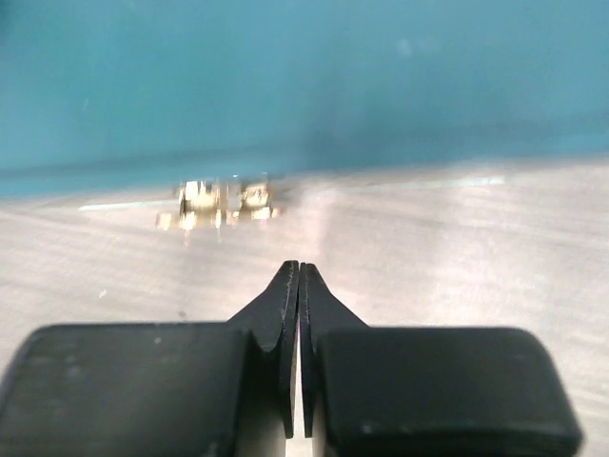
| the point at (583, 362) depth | 252 mm |
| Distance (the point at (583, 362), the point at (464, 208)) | 132 mm |
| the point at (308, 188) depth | 276 mm |
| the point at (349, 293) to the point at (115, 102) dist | 202 mm |
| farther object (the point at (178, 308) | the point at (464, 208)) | the point at (178, 308) |
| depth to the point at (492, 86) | 105 mm |
